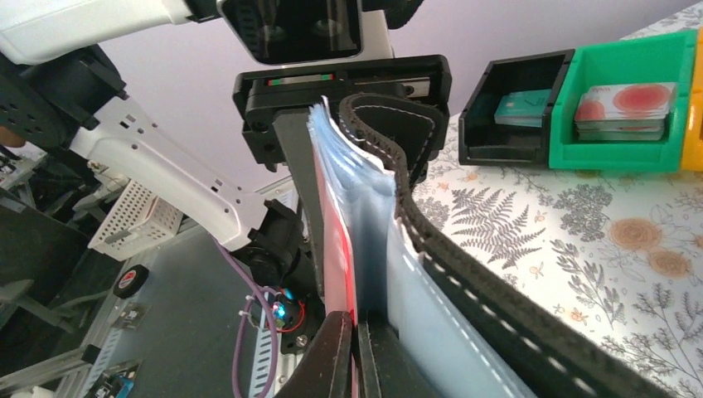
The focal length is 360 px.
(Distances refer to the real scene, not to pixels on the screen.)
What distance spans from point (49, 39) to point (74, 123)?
0.264 ft

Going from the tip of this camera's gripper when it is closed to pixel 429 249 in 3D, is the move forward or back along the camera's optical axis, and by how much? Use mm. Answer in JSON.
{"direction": "back", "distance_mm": 33}

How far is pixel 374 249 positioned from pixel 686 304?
0.372m

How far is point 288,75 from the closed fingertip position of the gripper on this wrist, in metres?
0.117

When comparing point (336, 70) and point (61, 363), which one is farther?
point (61, 363)

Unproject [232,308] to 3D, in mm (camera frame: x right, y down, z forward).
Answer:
(-197, 173, 581)

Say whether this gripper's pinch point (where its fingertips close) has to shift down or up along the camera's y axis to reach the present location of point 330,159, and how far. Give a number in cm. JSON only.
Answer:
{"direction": "up", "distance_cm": 4.4}

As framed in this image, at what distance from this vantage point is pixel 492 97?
0.565 m

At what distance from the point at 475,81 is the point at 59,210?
125.29 inches

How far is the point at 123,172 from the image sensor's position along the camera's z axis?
14.13 inches

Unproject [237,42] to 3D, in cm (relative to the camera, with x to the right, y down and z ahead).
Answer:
(-19.1, -26.4, 58.6)

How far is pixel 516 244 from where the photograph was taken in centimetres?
42.3

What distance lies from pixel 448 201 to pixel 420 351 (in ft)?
1.542

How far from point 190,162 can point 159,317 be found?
0.419 metres

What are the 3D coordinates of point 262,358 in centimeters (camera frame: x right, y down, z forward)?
(-12.4, 21.3, 48.3)

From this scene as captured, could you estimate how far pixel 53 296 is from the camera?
1.780 m

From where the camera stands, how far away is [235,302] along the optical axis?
1.930 ft

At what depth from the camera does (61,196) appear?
115.11 inches

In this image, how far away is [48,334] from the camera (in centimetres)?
172.8

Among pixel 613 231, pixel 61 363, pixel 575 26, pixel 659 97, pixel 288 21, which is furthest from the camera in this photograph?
pixel 61 363

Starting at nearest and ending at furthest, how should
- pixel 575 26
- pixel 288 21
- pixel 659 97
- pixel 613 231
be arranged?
pixel 288 21 → pixel 613 231 → pixel 659 97 → pixel 575 26

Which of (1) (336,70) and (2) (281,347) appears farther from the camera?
(2) (281,347)

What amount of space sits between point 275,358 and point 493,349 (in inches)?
18.08

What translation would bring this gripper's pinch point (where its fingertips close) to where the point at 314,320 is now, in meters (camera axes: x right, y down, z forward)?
(-0.053, 0.123, 0.376)

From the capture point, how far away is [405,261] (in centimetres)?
6.6

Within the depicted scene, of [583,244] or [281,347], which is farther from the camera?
[281,347]

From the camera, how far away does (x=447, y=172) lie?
0.562m
